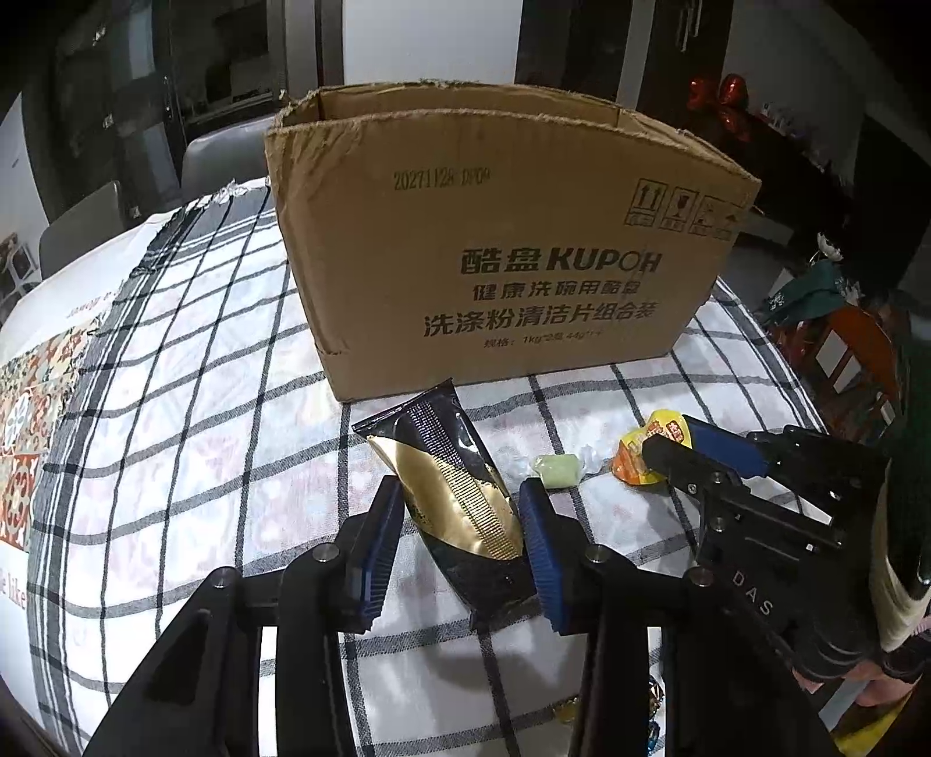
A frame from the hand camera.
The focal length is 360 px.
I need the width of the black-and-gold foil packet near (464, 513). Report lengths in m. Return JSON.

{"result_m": 0.032}

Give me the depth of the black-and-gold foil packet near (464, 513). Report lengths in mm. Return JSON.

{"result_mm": 113}

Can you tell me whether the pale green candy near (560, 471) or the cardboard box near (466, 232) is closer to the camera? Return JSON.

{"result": "cardboard box"}

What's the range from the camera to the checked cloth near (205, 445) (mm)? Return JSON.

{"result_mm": 177}

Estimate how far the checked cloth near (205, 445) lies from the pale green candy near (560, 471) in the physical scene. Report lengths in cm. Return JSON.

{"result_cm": 20.7}

